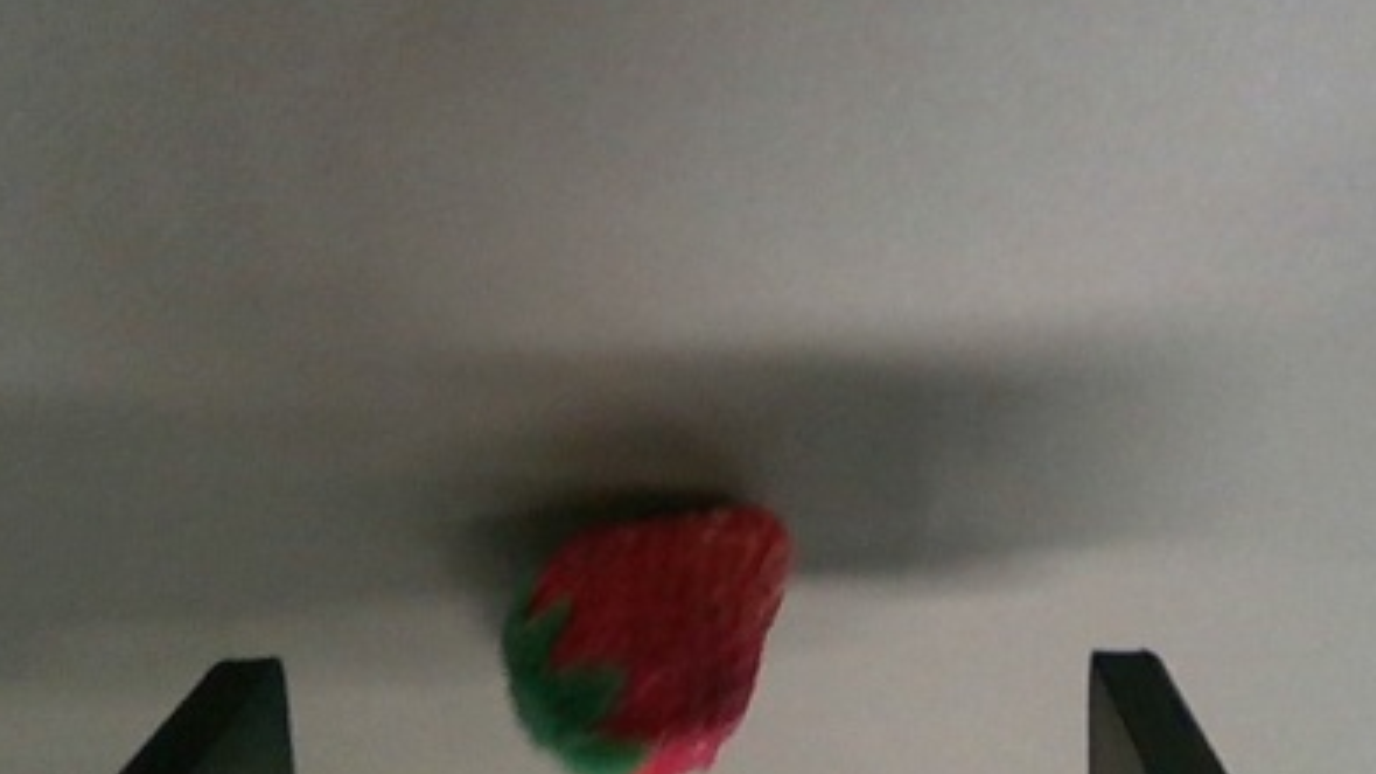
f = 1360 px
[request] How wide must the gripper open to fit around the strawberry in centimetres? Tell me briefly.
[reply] Something like 2.7 centimetres.
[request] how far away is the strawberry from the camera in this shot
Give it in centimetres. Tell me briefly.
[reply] It's 14.9 centimetres away.
